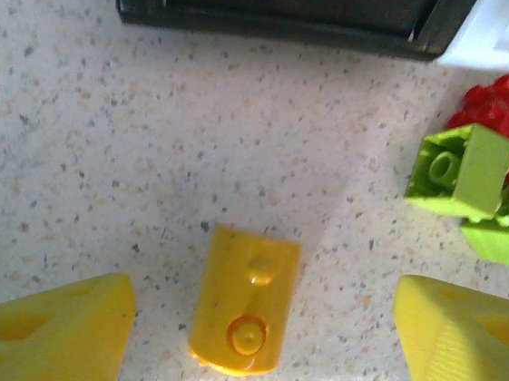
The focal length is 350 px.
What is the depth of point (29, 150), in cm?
13.3
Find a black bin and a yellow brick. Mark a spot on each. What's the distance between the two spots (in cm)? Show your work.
Black bin: at (267, 0), depth: about 11.7 cm
Yellow brick: at (246, 313), depth: about 11.7 cm
Gap across the image: about 10.4 cm
Depth gap = 11.7 - 11.7 = 0.0 cm
Total distance = sqrt(gap across the image^2 + depth gap^2) = sqrt(10.4^2 + 0.0^2) = 10.4 cm
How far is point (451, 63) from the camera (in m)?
0.139
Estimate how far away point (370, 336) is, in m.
0.152
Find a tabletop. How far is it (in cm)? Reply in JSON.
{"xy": [77, 154], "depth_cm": 13.6}
